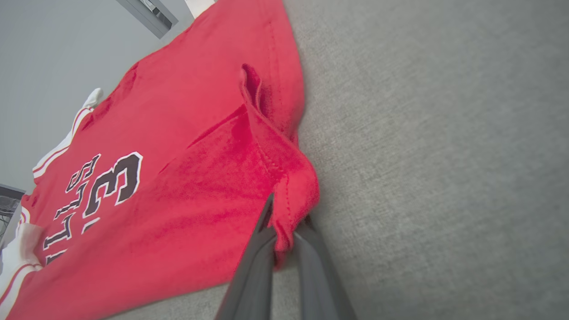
**Question:** Which sits in front relative to the camera, the point at column 116, row 31 or the point at column 201, row 269?
**Answer:** The point at column 201, row 269

**Question:** Which sits in front relative to the camera, the point at column 41, row 146 or the point at column 200, row 148?
**Answer:** The point at column 200, row 148

**Question:** Which sits in front relative to the camera, the point at column 112, row 156 or the point at column 407, row 89?
**Answer:** The point at column 407, row 89

**Question:** Compute the depth of the point at column 520, row 201 in camera coordinates. In mm, please. Roughly is fine.
**Answer:** 61 millimetres

